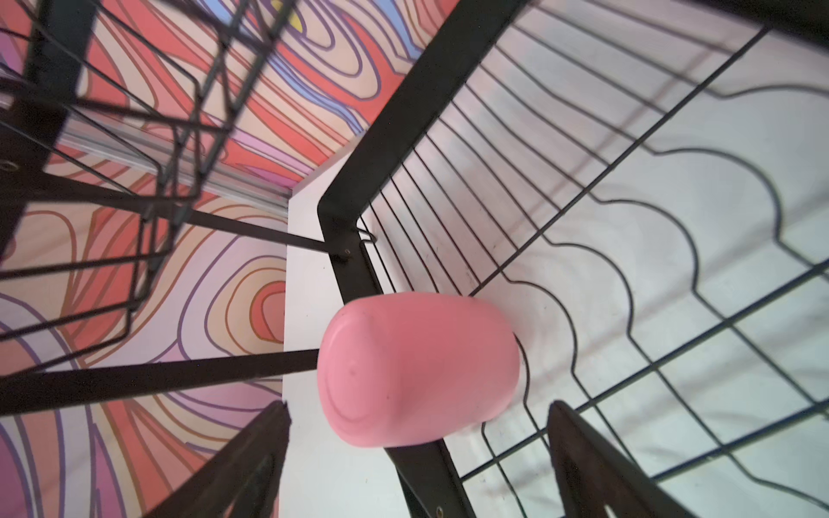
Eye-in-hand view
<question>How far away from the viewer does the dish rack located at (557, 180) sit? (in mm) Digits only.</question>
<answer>192</answer>
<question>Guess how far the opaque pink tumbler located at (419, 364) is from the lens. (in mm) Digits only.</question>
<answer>121</answer>
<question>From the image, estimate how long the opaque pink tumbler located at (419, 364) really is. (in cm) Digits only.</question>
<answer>11.8</answer>
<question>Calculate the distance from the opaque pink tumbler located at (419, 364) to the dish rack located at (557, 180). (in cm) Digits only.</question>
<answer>14.6</answer>
